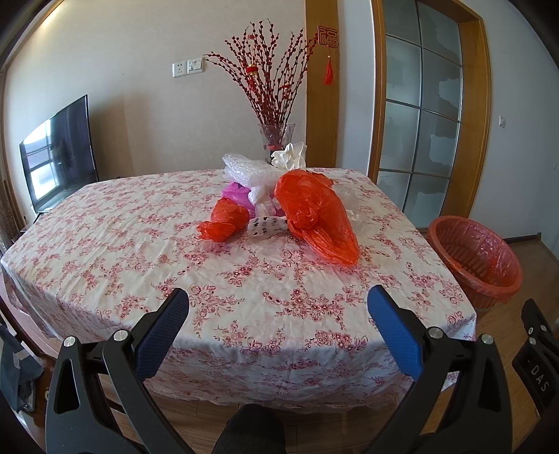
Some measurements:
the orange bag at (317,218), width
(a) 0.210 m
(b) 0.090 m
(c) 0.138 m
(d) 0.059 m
(b) 0.090 m
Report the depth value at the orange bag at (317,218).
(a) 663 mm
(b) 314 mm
(b) 314 mm
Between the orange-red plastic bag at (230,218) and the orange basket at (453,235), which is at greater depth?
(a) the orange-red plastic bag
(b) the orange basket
(b) the orange basket
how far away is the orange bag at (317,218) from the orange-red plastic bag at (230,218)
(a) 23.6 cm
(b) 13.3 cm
(b) 13.3 cm
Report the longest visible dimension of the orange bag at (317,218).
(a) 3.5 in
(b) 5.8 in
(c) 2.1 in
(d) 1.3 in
(b) 5.8 in
